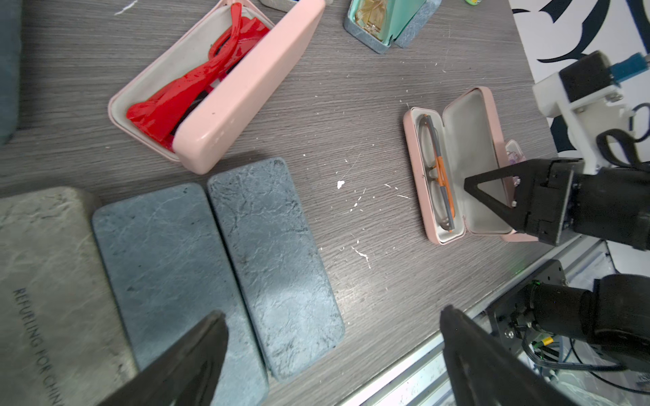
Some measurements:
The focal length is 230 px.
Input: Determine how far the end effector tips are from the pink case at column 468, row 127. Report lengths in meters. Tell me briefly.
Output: Straight-line range from the fingertips to the pink case at column 468, row 127: 0.280m.
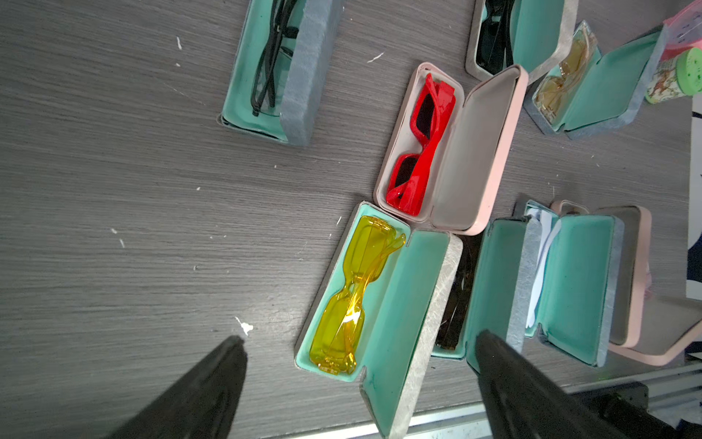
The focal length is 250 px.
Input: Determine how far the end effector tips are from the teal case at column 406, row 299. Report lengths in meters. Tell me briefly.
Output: Straight-line range from the fingertips to the teal case at column 406, row 299: 0.138m.
